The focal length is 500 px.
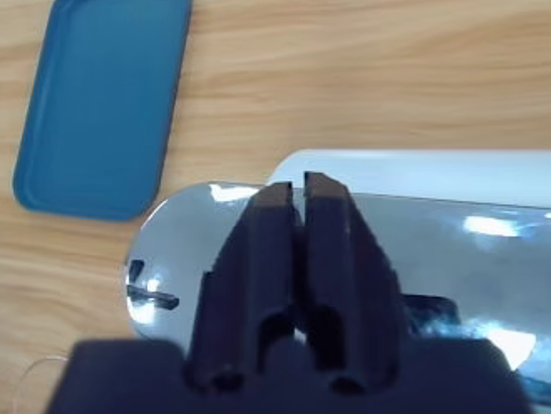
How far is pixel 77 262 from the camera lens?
0.458 metres

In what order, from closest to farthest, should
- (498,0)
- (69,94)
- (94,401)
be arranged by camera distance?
(94,401)
(498,0)
(69,94)

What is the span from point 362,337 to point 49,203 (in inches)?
18.59

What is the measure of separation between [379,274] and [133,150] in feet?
1.312

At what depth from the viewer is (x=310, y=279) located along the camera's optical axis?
8.3 cm

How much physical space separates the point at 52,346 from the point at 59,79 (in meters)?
0.262

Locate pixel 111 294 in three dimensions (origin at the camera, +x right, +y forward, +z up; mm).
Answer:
(-143, 435, -76)

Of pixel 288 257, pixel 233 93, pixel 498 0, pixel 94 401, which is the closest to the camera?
pixel 94 401

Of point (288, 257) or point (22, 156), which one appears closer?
point (288, 257)

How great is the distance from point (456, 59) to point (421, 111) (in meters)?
0.044

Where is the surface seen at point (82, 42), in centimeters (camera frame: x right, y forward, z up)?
(-19.2, 50.7, 16.4)

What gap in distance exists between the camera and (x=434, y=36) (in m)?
0.363

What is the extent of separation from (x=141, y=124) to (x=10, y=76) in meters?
0.197

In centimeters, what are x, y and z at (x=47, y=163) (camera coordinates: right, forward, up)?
(-22.3, 49.4, 4.2)

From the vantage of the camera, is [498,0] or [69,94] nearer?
[498,0]

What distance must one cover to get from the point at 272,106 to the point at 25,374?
32.9cm

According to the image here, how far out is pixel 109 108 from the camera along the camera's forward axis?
1.560 feet

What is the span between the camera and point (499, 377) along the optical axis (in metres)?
0.057

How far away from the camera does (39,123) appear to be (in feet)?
1.674

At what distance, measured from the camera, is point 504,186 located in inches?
5.09

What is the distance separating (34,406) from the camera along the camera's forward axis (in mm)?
444

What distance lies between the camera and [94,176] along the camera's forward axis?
46.5 cm
